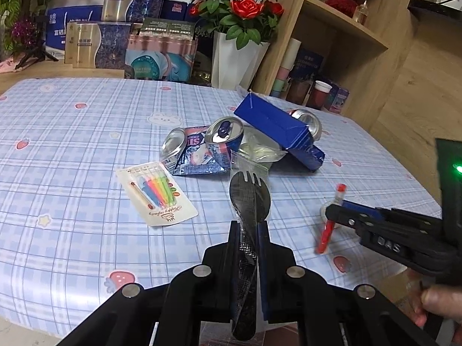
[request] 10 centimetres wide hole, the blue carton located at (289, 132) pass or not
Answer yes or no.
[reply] yes
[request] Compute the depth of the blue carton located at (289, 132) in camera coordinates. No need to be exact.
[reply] 30 centimetres
